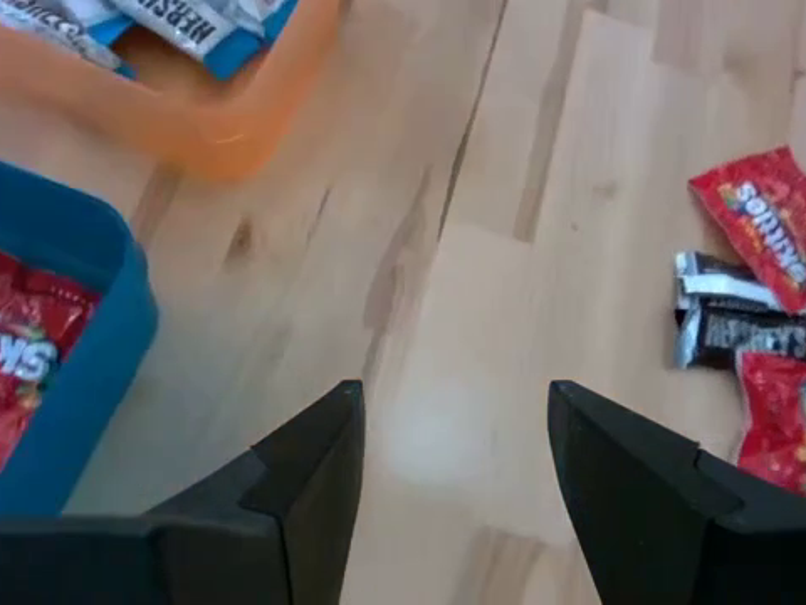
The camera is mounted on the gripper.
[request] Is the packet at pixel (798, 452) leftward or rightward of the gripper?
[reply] Going by the photo, right.
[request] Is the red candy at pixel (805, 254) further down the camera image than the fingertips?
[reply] No.
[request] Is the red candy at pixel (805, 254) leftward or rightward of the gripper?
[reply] Going by the photo, right.
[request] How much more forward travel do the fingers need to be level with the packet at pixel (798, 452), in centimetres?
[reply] That'd be 10.0 cm.
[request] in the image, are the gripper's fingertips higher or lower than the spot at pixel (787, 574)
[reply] In the image, the gripper's fingertips appear higher than the spot at pixel (787, 574).
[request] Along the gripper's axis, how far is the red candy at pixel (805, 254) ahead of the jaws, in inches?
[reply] Around 6.8 in to go.
